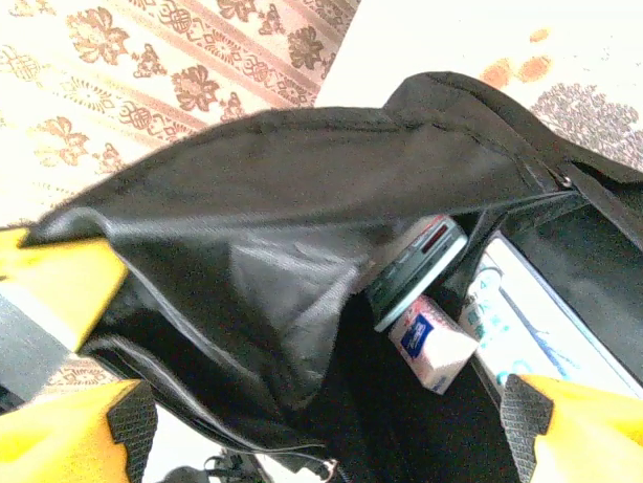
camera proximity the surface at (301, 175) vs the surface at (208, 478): surface at (301, 175)
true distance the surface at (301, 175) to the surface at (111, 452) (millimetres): 133
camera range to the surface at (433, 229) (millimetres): 313
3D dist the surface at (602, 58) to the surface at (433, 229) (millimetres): 234
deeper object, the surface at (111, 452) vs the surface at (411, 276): surface at (411, 276)
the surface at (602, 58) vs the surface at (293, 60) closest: surface at (602, 58)
